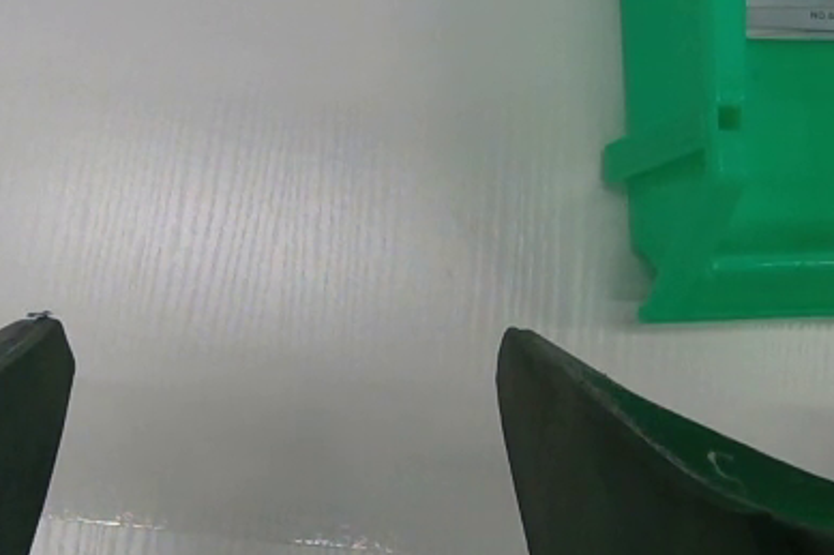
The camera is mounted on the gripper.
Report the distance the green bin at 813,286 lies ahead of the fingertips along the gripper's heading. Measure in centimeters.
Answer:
approx. 7.6 cm
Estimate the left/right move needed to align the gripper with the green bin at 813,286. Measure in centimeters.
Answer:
right by 16.4 cm
